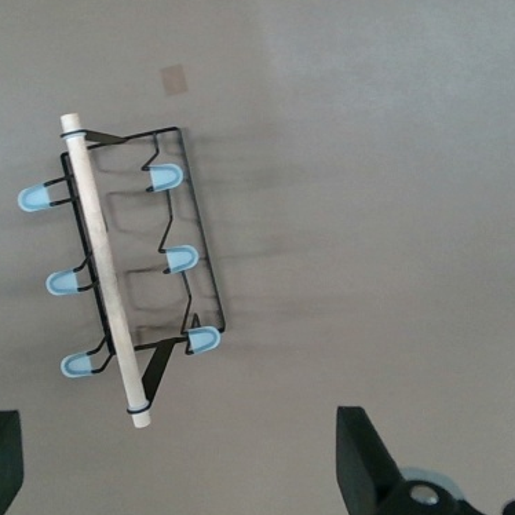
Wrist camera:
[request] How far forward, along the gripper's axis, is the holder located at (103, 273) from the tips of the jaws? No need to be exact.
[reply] 24 centimetres.
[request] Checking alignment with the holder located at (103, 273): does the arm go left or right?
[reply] Left.
